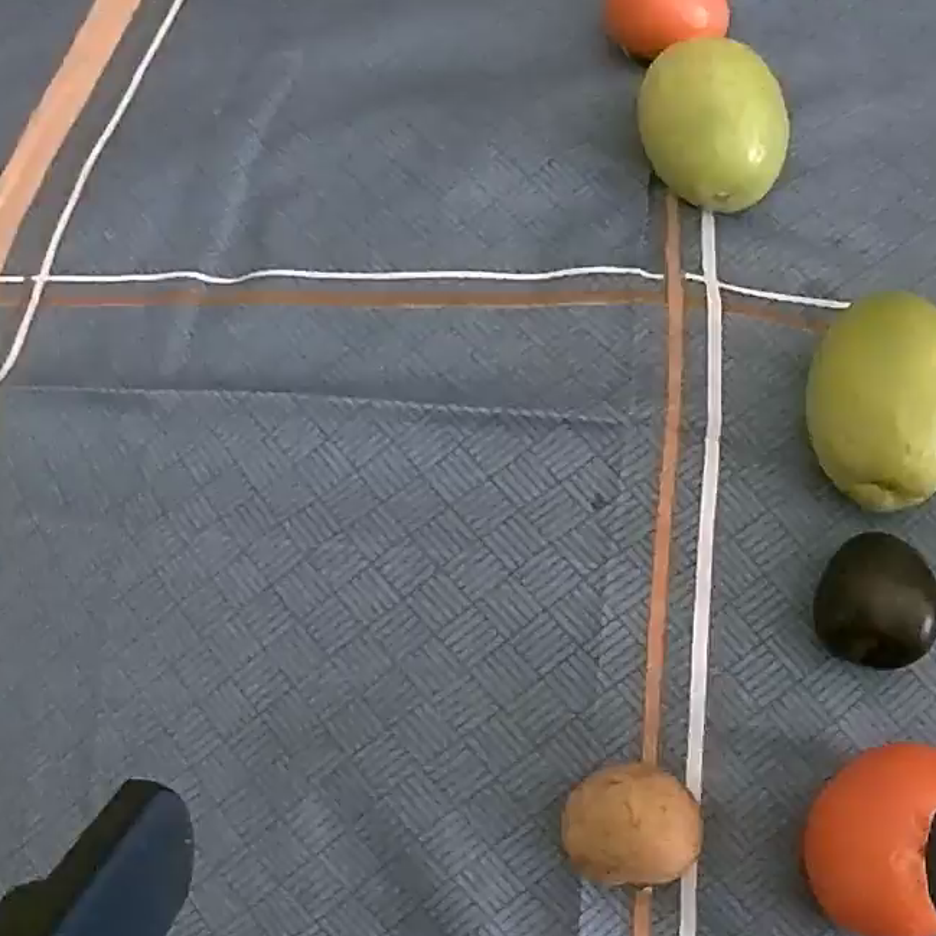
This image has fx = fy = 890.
Is the brown fruit at pixel (628, 824)'s width under 1.2 cm? (yes/no)
=> no
